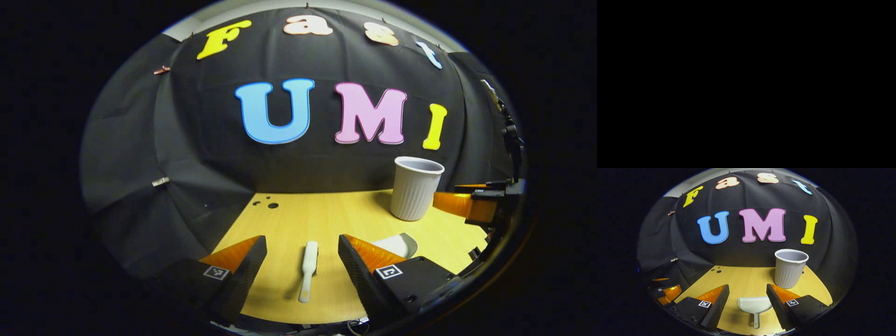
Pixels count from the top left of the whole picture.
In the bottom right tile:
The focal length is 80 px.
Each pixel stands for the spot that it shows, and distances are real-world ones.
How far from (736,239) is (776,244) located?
29.6 cm

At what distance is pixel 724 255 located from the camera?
0.62 metres

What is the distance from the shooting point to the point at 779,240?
0.50m

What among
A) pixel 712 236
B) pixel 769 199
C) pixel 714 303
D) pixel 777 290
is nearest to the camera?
pixel 714 303

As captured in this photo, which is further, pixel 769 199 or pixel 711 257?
pixel 711 257

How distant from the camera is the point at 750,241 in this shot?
0.53 m

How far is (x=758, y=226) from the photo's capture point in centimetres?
46.8

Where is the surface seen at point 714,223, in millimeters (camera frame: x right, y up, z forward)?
(-247, 261, 489)

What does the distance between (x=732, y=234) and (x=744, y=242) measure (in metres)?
0.11

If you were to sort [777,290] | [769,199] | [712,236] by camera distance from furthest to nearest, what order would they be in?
[712,236], [769,199], [777,290]

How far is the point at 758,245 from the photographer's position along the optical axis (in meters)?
0.55

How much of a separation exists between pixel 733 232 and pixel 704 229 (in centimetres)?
25.0

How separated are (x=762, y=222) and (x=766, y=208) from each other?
0.397 feet

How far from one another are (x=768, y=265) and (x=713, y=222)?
24.19 inches

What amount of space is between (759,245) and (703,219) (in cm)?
51.6

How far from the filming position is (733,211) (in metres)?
0.43

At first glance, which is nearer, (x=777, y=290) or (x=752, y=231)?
(x=777, y=290)

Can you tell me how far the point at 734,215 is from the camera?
1.485ft

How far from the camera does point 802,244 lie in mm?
479

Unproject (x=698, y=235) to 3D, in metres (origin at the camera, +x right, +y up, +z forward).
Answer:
(-0.426, 0.185, 0.539)

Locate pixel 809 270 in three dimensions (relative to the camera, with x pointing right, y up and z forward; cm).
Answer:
(60.6, -17.7, 51.3)

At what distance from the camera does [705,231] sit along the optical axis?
1.696ft
